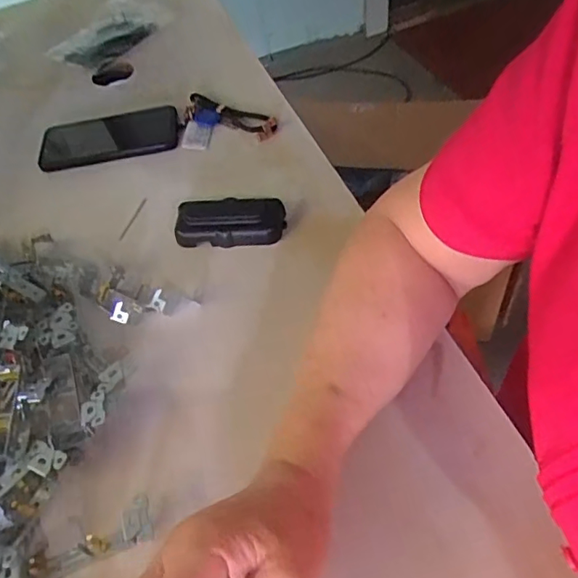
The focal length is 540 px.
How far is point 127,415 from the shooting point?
41.9 cm

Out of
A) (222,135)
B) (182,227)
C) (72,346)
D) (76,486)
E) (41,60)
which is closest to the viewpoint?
(76,486)

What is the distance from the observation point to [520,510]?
0.346m

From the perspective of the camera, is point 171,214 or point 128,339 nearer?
point 128,339

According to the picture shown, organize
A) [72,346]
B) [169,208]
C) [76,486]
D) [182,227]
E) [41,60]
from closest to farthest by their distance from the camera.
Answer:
1. [76,486]
2. [72,346]
3. [182,227]
4. [169,208]
5. [41,60]

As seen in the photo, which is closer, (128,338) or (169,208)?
(128,338)

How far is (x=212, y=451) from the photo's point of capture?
404 mm

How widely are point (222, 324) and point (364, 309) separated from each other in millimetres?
150

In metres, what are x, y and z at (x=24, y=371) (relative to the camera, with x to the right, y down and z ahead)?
(-0.207, 0.065, 0.420)

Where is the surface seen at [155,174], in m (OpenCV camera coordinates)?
(-0.153, -0.131, 0.612)

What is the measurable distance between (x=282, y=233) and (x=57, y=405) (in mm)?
253

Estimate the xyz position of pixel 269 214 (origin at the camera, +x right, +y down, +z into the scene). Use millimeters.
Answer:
(-19, -74, 533)

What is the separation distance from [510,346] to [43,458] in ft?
2.421

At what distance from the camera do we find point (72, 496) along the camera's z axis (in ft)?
1.276

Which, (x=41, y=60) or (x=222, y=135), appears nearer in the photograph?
(x=222, y=135)

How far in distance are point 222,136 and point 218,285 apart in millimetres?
222

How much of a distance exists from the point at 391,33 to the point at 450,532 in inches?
93.32

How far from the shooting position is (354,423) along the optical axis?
0.351 meters

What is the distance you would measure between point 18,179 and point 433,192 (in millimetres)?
482

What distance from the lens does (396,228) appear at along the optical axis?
1.357ft

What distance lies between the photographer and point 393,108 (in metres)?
1.370

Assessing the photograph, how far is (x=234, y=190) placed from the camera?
1.881 ft

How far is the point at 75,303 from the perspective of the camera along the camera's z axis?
491 mm
